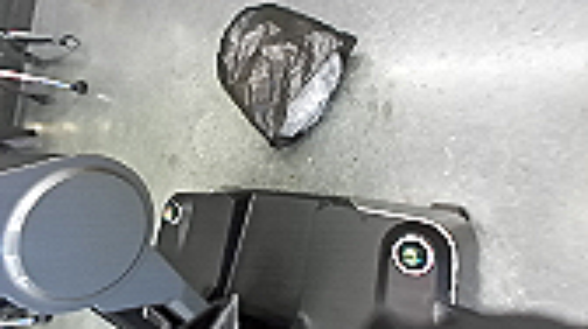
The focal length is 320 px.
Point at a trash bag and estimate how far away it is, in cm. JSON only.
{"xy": [285, 50], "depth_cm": 76.0}
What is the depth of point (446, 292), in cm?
42.3
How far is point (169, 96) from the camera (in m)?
1.256
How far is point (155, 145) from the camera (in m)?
1.265
